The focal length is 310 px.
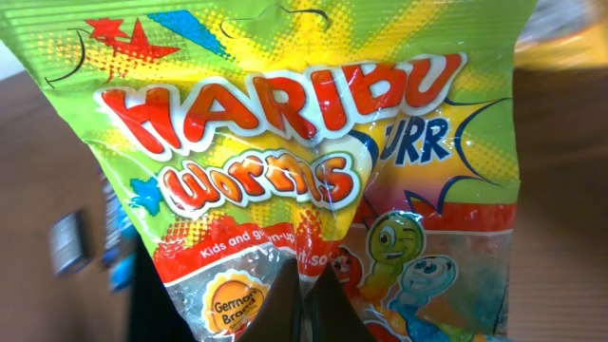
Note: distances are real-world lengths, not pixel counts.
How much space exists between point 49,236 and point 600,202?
66.3 centimetres

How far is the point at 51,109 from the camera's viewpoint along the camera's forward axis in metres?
0.56

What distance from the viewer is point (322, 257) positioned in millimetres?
85

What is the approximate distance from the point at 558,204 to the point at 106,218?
51.5cm

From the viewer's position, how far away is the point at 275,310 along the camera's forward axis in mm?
66

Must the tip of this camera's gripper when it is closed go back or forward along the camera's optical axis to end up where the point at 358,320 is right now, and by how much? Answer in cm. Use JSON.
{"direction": "back", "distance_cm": 3.2}

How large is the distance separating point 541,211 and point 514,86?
0.11 meters

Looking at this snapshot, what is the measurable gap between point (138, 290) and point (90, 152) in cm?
29.1

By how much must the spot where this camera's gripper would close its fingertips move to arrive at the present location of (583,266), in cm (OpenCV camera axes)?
(21.3, 3.8, 13.6)

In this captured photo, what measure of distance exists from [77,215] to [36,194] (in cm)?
12.2

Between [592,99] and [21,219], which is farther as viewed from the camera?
[21,219]

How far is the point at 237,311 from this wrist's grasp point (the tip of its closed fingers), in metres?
0.02

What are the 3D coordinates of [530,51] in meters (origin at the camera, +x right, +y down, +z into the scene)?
(0.194, -0.099, 0.258)

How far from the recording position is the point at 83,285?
41.5 centimetres

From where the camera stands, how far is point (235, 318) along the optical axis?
95 mm

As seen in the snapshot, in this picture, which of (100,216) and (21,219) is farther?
(21,219)

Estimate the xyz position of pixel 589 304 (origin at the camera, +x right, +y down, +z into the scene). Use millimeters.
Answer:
(211, 99, 224)

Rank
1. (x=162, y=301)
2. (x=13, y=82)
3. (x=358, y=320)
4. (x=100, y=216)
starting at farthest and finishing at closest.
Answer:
1. (x=13, y=82)
2. (x=100, y=216)
3. (x=162, y=301)
4. (x=358, y=320)

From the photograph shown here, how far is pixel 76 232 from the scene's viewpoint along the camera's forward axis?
0.43m

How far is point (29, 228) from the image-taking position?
0.49m

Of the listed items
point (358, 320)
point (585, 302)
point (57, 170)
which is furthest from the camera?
point (57, 170)

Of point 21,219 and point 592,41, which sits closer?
point 592,41

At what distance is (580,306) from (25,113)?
84.9cm

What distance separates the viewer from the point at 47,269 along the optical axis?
0.45 metres

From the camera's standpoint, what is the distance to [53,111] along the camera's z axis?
55.2 cm

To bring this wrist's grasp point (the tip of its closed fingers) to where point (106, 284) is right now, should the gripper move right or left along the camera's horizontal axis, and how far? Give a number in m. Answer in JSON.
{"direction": "left", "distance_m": 0.254}

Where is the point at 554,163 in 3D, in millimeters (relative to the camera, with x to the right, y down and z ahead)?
(210, -5, 253)
